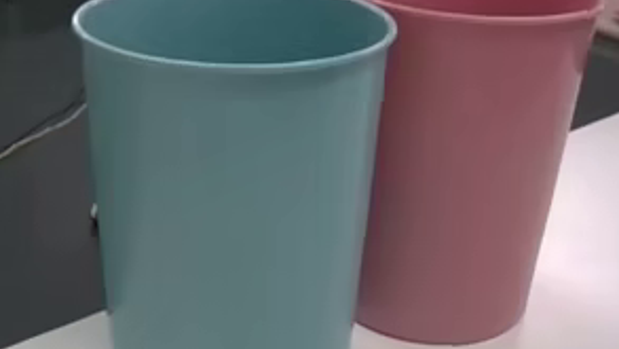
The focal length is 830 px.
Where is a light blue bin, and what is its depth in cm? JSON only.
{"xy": [229, 195], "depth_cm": 38.8}
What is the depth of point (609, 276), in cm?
63.6
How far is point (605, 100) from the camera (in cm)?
333.0
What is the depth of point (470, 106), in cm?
46.6
